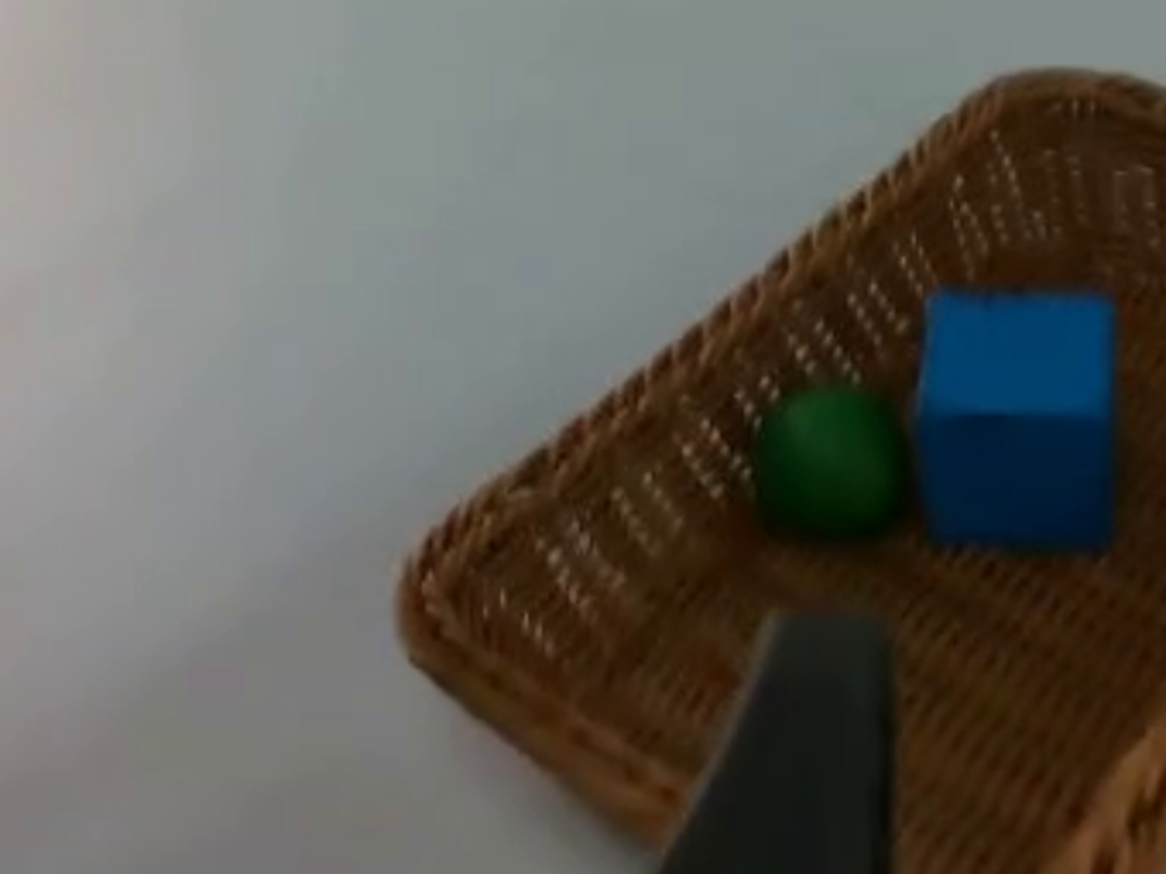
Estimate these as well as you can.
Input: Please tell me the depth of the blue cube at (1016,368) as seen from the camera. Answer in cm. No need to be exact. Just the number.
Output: 55
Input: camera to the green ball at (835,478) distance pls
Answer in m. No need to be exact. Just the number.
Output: 0.56
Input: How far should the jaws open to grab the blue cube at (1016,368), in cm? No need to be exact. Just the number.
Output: 5
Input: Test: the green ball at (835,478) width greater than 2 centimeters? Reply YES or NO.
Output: YES.
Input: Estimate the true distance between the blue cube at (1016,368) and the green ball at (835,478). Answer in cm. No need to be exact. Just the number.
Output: 6
